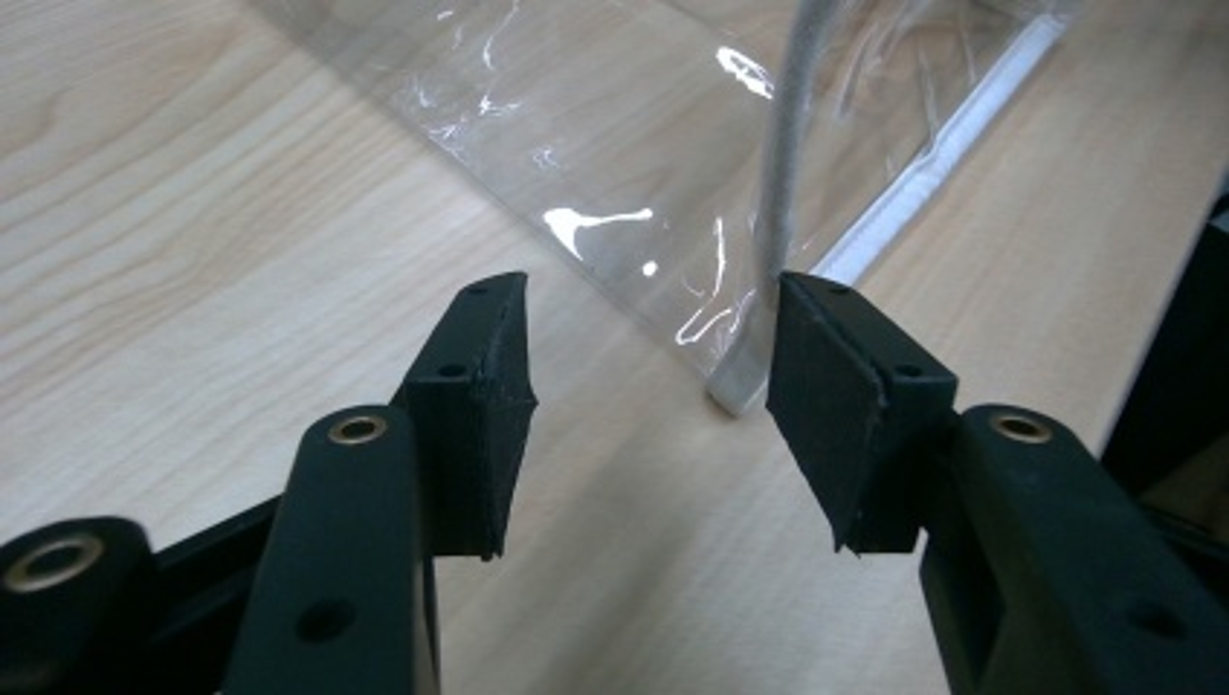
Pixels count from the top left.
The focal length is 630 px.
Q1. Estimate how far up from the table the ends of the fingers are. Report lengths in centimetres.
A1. 3.6

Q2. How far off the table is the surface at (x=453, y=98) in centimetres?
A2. 0.0

